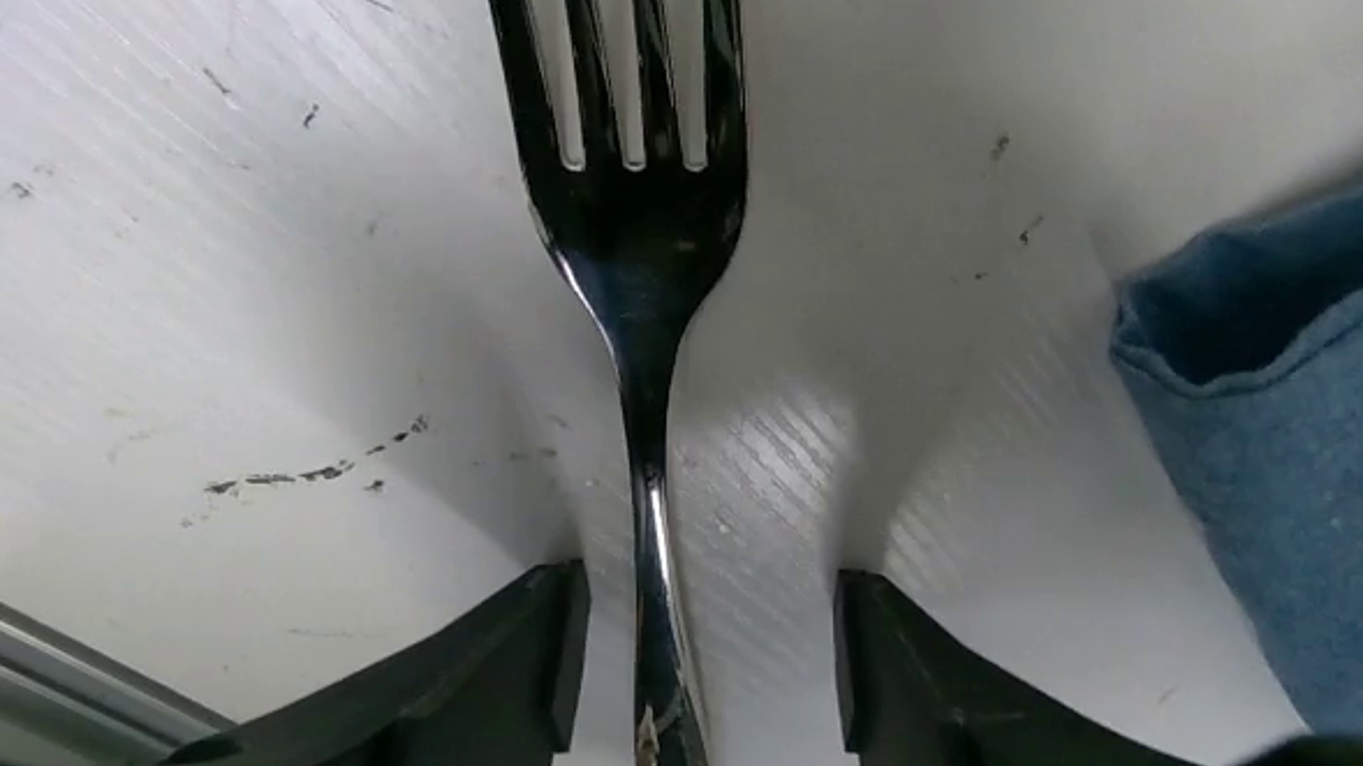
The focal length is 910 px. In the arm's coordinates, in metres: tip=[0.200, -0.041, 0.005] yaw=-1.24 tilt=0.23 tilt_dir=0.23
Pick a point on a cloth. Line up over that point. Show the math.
Cloth: at (1299, 359)
Going straight down, the gripper lands at: (703, 586)
Error right in the picture: about 0.065 m
Error up in the picture: about 0.056 m
Picture right, in the arm's axes = (cos(yaw), sin(yaw)) = (cos(-1.24), sin(-1.24)) = (0.325, -0.946)
Picture up, in the arm's axes = (-sin(yaw), cos(yaw)) = (0.946, 0.325)
Move = error right * picture right + error up * picture up = 0.065 * (0.325, -0.946) + 0.056 * (0.946, 0.325) = (0.074, -0.043) m
Goal = tip + move = (0.200, -0.041) + (0.074, -0.043) = (0.274, -0.084) m
Distance to move = sqrt(0.074^2 + (-0.043)^2) = 0.086 m
Lined up before the move (within 0.02 m)? 0.086 >= 0.02, so no
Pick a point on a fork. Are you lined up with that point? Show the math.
Fork: at (639, 234)
Going straight down, the gripper lands at: (703, 586)
Error right in the picture: about -0.005 m
Error up in the picture: about 0.061 m
Picture right, in the arm's axes = (cos(yaw), sin(yaw)) = (cos(-1.24), sin(-1.24)) = (0.325, -0.946)
Picture up, in the arm's axes = (-sin(yaw), cos(yaw)) = (0.946, 0.325)
Move = error right * picture right + error up * picture up = -0.005 * (0.325, -0.946) + 0.061 * (0.946, 0.325) = (0.056, 0.025) m
Goal = tip + move = (0.200, -0.041) + (0.056, 0.025) = (0.256, -0.016) m
Distance to move = sqrt(0.056^2 + 0.025^2) = 0.061 m
Lined up (within 0.02 m)? 0.061 >= 0.02, so no
